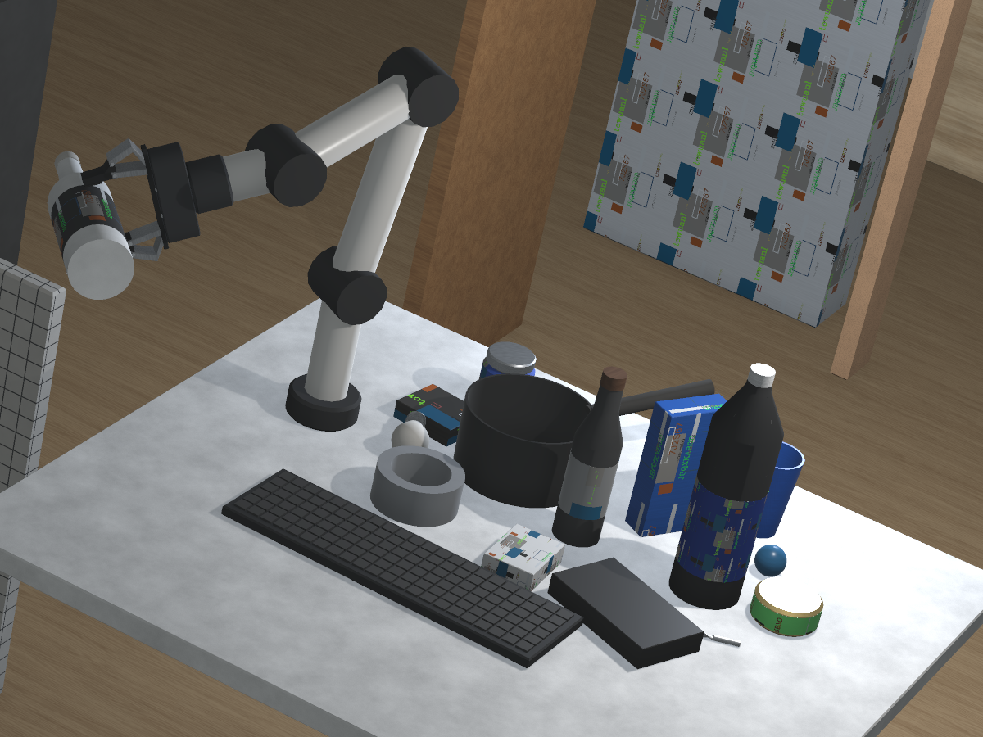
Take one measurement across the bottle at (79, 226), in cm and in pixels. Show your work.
Physical span ~ 7.4 cm
Edge pixels: (55, 235), (117, 214)
Span in pixels = sqrt((117 - 55)**2 + (235 - 214)**2) = 65 px
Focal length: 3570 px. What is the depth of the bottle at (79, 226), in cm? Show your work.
Distance = focal length * physical span / span in pixels = 3570 * 7.4 / 65 = 406.4 cm
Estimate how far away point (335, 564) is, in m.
4.199
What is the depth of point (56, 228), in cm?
412.0
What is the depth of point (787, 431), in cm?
644.7
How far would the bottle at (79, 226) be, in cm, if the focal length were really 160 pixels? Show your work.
Distance = focal length * physical span / span in pixels = 160 * 7.4 / 65 = 18.2 cm
